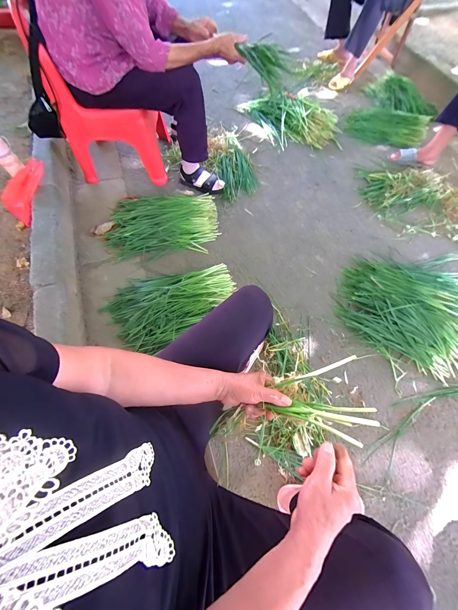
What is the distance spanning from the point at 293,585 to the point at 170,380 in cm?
26.3

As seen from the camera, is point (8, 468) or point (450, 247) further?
point (450, 247)

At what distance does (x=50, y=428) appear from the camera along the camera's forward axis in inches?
7.62

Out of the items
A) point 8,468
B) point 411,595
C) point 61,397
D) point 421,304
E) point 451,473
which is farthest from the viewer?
point 421,304

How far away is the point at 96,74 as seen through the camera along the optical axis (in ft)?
2.80

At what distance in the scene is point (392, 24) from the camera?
1680 millimetres

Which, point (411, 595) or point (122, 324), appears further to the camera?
point (122, 324)

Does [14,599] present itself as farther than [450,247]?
No

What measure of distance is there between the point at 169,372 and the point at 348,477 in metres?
0.28

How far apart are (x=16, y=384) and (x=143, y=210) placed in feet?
3.10

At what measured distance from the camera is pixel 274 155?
1.35 m

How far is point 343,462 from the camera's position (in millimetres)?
316

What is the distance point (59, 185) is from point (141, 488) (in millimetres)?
1218

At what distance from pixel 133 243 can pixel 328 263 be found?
0.86 meters

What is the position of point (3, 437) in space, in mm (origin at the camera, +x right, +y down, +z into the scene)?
(-162, 95, 167)

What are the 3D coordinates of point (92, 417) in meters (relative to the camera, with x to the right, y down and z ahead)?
(-0.133, 0.110, 0.227)

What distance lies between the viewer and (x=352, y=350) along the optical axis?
86.8 centimetres

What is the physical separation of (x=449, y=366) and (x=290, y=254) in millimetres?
730

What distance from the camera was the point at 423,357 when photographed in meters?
0.87

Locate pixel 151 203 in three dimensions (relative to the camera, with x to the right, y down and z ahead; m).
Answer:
(-0.335, -0.436, 0.998)

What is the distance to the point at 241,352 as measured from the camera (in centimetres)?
45.5

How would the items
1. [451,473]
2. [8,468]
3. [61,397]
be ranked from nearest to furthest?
[8,468], [61,397], [451,473]

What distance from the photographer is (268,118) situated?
1435 millimetres
